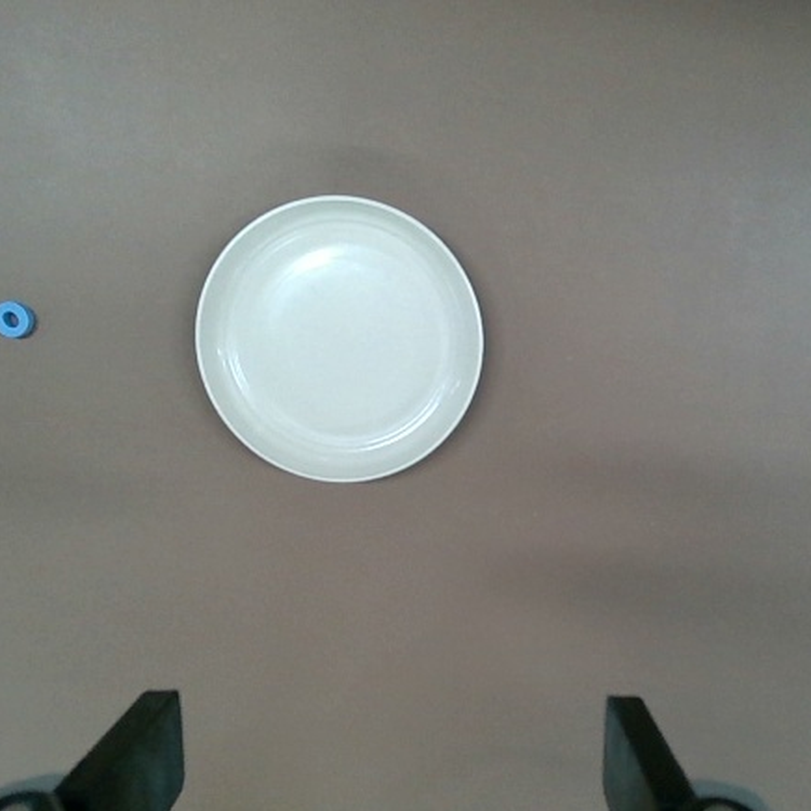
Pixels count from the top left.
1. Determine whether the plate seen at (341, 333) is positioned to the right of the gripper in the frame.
no
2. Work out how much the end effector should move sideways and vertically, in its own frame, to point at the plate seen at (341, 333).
2.4 in left, then 4.0 in up
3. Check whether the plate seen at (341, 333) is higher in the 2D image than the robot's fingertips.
yes
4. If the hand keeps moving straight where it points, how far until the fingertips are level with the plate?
14.5 in
